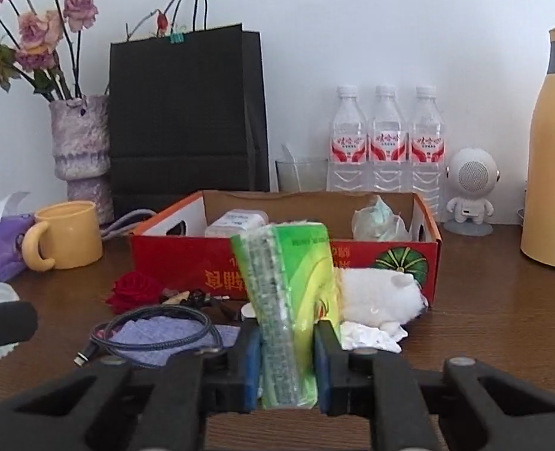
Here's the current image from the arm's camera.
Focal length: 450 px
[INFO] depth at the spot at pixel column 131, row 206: 74.0 centimetres
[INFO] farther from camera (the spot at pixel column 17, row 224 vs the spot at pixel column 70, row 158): the spot at pixel column 70, row 158
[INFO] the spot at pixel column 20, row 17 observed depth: 58.5 centimetres
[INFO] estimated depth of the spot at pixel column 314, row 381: 13.1 centimetres
